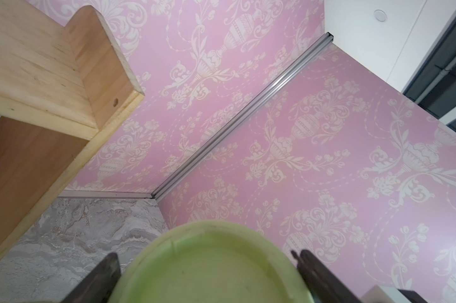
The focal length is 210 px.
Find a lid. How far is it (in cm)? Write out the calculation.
Position in the image: (210, 278)
Opposite edges: (121, 276), (300, 276)
Apparent size = 300 - 121 = 179 px
True size: about 6.8 cm
Distance from the camera = focal length * true size / apparent size = 210 * 6.8 / 179 = 8.0 cm
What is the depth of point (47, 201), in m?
0.225
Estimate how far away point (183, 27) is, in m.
0.487
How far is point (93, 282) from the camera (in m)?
0.075
